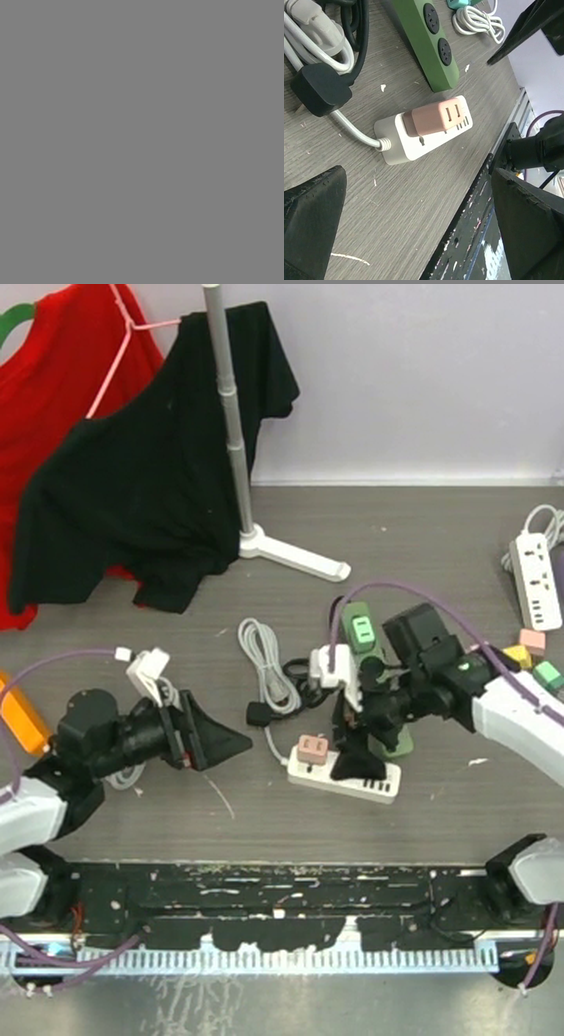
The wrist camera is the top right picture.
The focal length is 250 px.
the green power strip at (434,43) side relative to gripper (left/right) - Right
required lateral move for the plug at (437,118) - Right
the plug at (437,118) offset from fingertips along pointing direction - 7.7 cm
